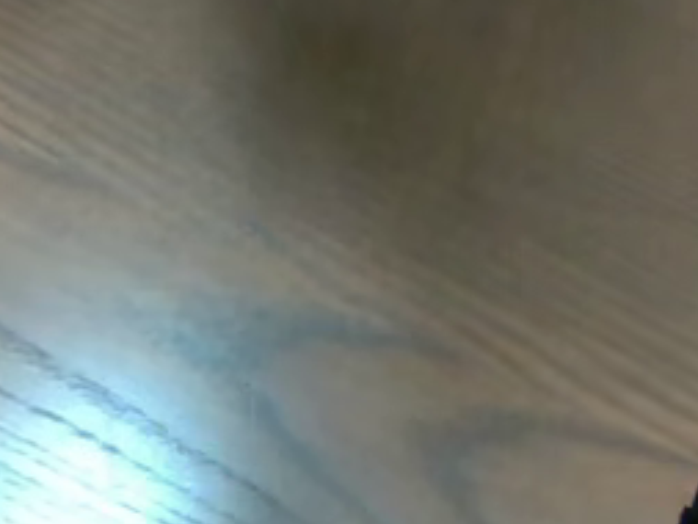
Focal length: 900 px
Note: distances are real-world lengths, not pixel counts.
| point <133, 249> distance from point <17, 304> | 0.049 meters |
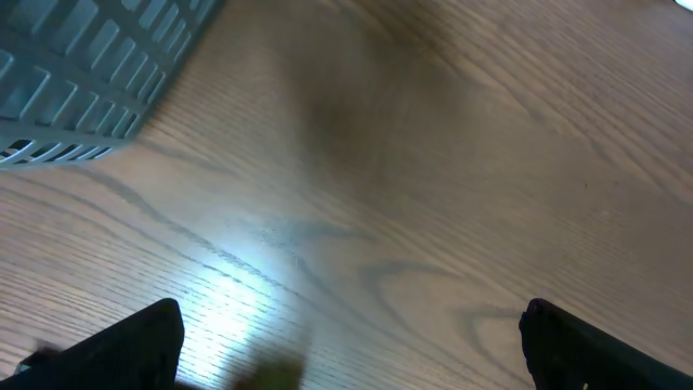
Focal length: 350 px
| point <270, 65> distance from point <672, 113> | 0.444 meters |
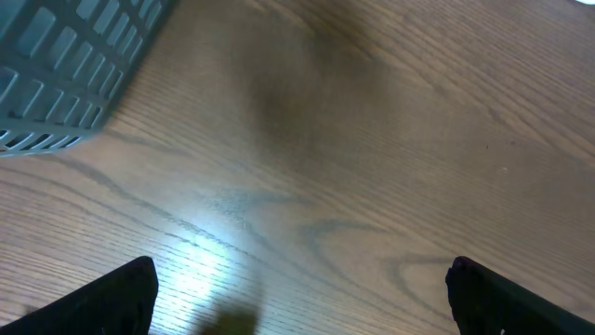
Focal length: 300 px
| point <560, 58> distance from point <94, 320> | 0.551 meters |
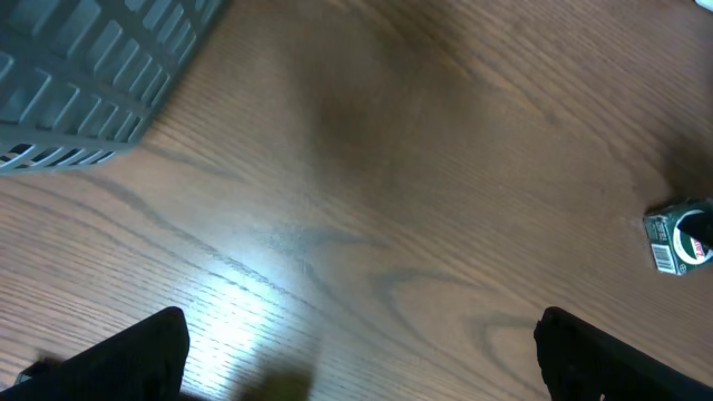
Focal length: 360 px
| point <377, 36> distance from point <644, 276> | 0.377 meters |
